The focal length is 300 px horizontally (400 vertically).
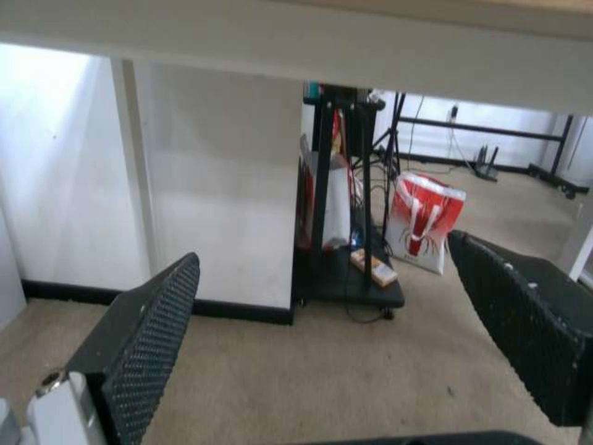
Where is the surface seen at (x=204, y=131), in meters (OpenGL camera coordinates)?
(-0.255, 0.201, -0.840)

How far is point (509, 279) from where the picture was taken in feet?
0.281

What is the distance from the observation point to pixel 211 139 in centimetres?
84.8

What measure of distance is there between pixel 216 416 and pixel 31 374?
1.694 feet

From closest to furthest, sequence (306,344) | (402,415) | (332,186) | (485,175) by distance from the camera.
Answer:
(402,415)
(306,344)
(332,186)
(485,175)

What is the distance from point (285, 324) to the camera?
1.045 meters

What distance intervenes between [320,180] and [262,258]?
270 mm

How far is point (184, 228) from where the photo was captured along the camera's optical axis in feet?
3.074

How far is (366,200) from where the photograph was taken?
102.8cm

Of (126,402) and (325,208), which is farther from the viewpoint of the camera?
(325,208)

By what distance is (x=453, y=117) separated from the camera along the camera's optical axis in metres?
2.810

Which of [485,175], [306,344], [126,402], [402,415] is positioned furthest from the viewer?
[485,175]

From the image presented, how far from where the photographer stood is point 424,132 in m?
2.834

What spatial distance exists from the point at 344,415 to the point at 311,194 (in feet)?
1.965

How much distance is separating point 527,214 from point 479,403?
1.738 metres

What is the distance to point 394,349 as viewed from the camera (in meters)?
1.004

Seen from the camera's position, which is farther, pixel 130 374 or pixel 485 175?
pixel 485 175

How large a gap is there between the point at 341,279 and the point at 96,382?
110.7 cm

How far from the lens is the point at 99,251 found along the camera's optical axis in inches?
38.24

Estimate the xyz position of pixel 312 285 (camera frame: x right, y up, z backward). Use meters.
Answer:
(0.062, -0.157, -1.100)

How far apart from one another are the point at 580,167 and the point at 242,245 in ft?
10.283

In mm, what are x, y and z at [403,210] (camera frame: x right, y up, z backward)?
(495, 60, -1374)

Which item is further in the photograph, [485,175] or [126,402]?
[485,175]
